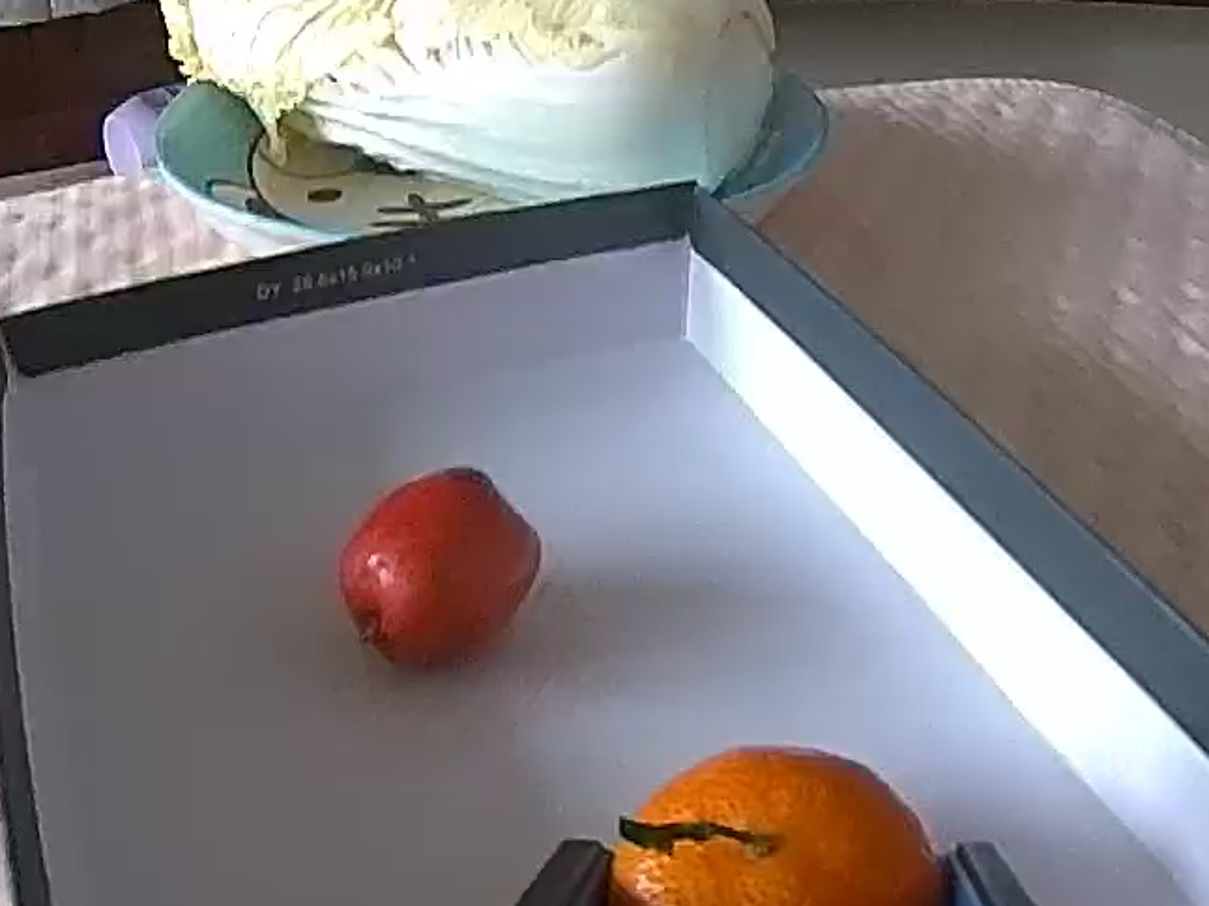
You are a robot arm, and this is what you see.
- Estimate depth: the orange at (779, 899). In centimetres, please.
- about 13.6cm
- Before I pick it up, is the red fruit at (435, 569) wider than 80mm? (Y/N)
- N
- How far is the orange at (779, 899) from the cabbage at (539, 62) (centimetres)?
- about 28.7cm
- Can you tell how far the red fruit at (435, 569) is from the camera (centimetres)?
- about 23.6cm
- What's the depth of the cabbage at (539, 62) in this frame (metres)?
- about 0.361m
